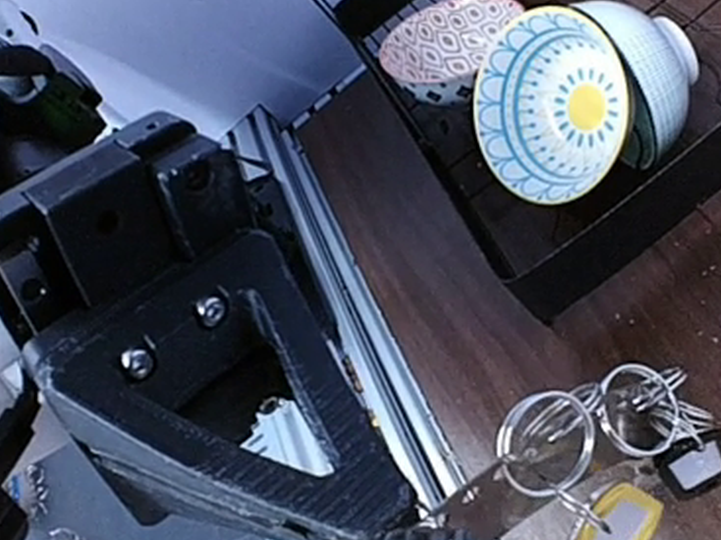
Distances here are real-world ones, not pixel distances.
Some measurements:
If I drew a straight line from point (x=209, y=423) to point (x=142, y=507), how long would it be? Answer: 3.4 cm
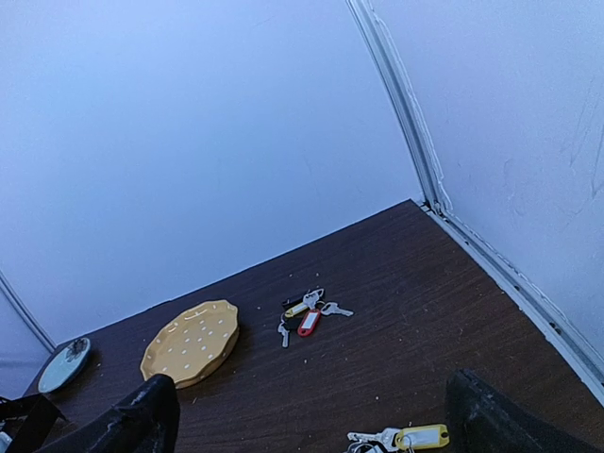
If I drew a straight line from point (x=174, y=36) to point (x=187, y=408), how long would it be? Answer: 62.3 cm
